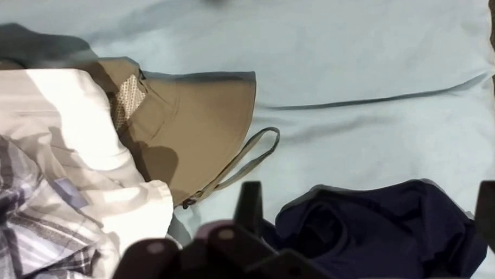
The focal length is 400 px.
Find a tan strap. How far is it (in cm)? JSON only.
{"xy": [219, 184], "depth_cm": 47.3}
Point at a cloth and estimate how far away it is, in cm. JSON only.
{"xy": [390, 233], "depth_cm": 47.5}
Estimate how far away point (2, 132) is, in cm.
32.9
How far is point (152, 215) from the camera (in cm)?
37.5
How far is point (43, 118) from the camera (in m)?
0.355
